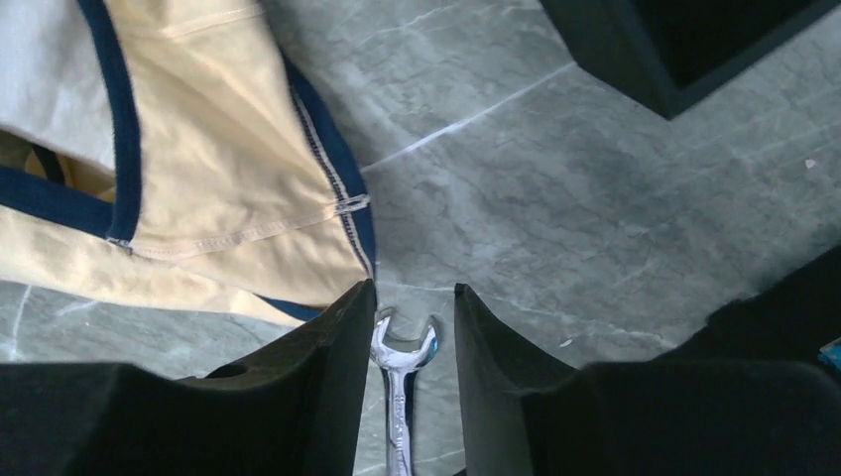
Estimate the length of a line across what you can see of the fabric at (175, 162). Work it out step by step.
Actual size: about 13.8 cm
Edge pixels: (27, 162), (354, 162)
Size in the image = 354 - 27 = 327 px
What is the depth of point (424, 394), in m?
0.287
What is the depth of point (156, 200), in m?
0.149
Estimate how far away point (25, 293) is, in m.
0.233
